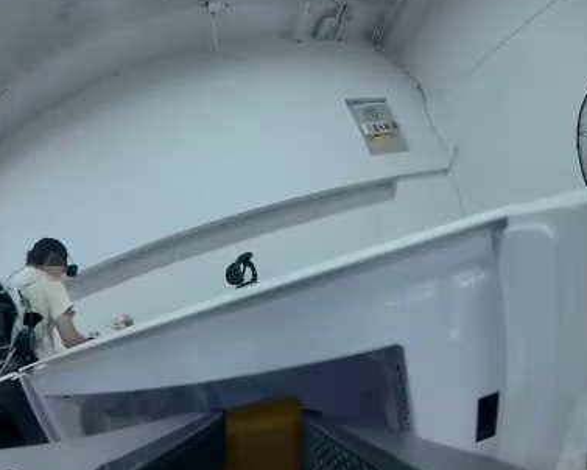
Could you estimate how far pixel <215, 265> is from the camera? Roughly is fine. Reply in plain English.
Roughly 1.6 m.

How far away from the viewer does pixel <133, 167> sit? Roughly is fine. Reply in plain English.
1.5 m from the camera.

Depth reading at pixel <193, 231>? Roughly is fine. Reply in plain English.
Roughly 1.5 m from the viewpoint.

